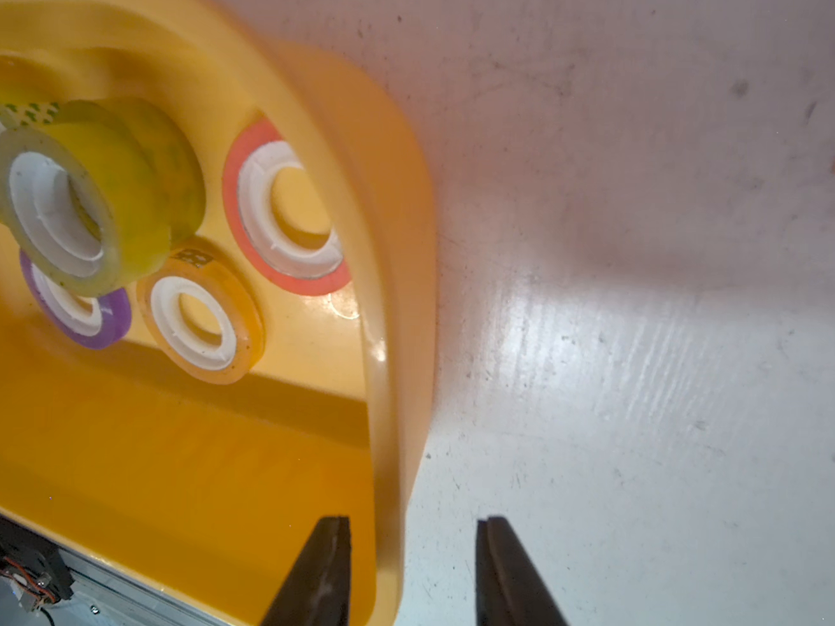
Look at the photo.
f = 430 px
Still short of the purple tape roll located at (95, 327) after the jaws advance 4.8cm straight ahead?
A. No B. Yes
B
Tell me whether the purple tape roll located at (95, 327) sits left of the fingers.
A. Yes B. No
A
